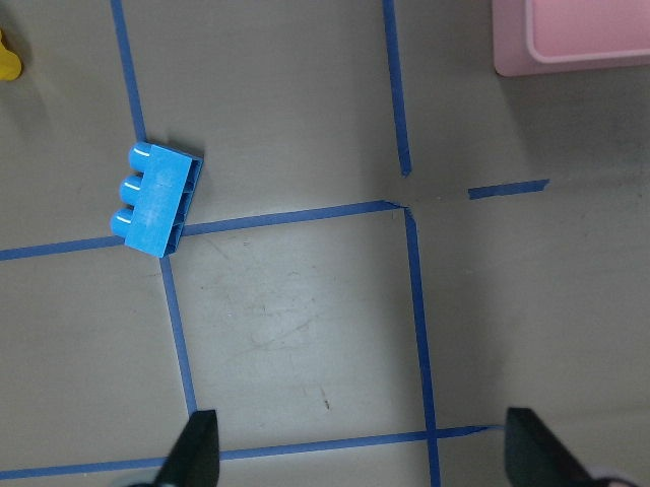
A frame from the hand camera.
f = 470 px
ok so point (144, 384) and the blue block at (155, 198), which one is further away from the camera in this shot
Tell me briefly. The more distant is point (144, 384).
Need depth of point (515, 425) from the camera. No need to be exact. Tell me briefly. Estimated at 5 in.
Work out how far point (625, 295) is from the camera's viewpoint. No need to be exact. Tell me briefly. The depth is 18 in.
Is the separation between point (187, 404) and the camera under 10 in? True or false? false
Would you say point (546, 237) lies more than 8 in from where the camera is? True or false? true
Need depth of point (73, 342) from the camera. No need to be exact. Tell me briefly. Estimated at 19 in.
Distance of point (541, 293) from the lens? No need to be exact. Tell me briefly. Point (541, 293) sits about 18 in away.
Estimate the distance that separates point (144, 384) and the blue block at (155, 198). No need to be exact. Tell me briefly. 8 in or so.
